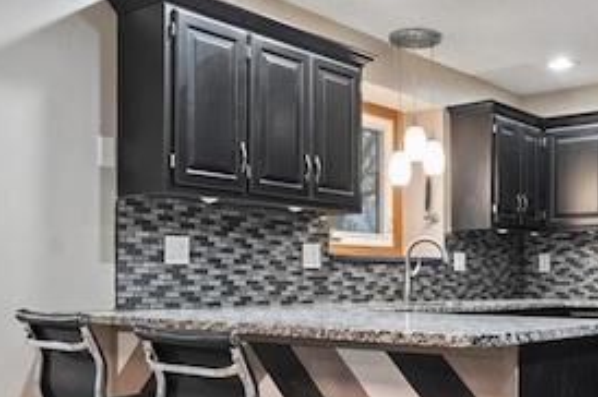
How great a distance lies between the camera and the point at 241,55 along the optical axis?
351cm

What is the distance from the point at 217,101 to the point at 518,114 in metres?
2.66

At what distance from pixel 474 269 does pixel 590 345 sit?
3106 millimetres

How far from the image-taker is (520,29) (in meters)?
4.42

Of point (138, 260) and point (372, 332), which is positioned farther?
point (138, 260)

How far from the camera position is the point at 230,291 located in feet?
12.4

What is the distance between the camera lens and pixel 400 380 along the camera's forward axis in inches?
89.2

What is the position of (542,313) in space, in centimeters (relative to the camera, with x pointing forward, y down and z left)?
(472, 73, -155)

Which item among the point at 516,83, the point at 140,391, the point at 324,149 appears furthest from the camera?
the point at 516,83

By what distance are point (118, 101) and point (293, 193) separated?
2.82ft

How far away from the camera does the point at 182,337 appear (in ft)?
6.38

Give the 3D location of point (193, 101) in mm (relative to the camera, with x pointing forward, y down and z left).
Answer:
(3316, -395, 423)

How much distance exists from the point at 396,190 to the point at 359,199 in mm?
1271

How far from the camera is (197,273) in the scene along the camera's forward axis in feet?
12.0

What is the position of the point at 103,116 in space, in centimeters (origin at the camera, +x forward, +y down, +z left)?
(342, -34, 80)

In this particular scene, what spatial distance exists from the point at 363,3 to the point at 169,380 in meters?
2.73

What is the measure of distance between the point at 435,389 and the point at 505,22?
2.77 metres

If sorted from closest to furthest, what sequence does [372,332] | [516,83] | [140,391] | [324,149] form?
[372,332] → [140,391] → [324,149] → [516,83]

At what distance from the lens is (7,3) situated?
319 centimetres

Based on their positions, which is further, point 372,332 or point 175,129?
point 175,129

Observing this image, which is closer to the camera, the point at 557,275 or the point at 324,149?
the point at 324,149

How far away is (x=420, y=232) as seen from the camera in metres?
5.15

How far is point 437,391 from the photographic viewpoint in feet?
7.11
